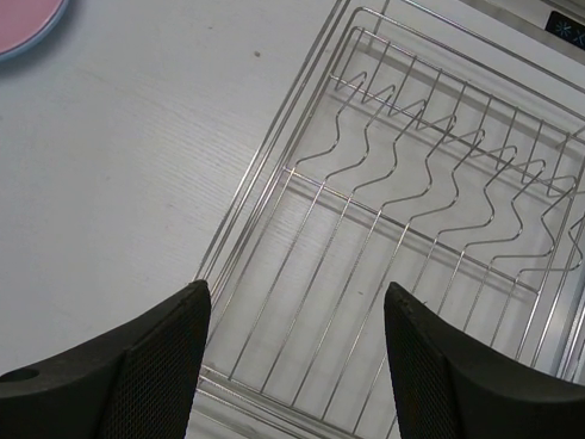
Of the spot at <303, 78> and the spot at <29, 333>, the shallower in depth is the spot at <29, 333>.
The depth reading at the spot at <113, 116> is 469 mm.
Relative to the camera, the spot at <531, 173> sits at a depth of 483 mm.
